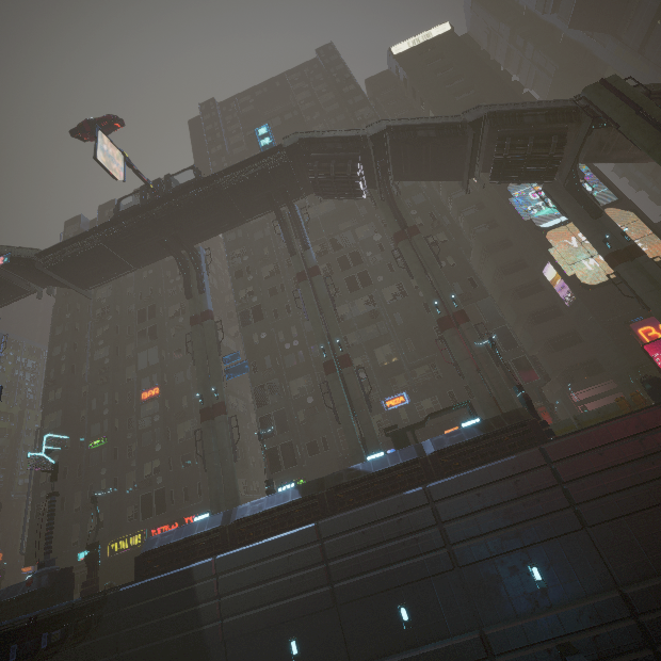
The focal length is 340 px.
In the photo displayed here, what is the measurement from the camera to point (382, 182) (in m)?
29.9

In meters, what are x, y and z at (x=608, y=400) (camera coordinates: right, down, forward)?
(23.28, 5.85, 28.26)

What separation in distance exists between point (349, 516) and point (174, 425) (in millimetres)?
24626

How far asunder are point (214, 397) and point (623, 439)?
25.9m

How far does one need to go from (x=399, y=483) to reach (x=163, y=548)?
14.3 meters

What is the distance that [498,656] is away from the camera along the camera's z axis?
14.2 m

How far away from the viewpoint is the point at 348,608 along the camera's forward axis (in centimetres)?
1623

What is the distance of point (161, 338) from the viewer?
39223 millimetres

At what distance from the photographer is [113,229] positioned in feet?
98.8

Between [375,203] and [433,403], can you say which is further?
[375,203]

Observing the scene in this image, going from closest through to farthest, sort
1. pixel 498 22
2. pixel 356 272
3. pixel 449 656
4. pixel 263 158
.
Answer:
pixel 449 656
pixel 263 158
pixel 356 272
pixel 498 22

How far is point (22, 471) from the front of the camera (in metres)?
60.8

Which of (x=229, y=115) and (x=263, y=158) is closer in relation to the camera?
(x=263, y=158)

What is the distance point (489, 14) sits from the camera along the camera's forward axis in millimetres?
68785

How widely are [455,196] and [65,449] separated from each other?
52.2 m

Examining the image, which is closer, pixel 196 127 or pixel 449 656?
pixel 449 656

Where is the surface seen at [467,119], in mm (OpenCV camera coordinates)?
(9985, -15323, 24748)

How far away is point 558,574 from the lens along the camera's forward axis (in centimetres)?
1479

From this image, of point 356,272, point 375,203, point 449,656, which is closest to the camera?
point 449,656

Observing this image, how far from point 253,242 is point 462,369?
99.6 ft

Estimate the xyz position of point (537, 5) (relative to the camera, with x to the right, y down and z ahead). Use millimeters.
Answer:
(34756, -54356, 56846)

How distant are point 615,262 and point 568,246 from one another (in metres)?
8.10

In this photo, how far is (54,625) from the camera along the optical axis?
1644cm
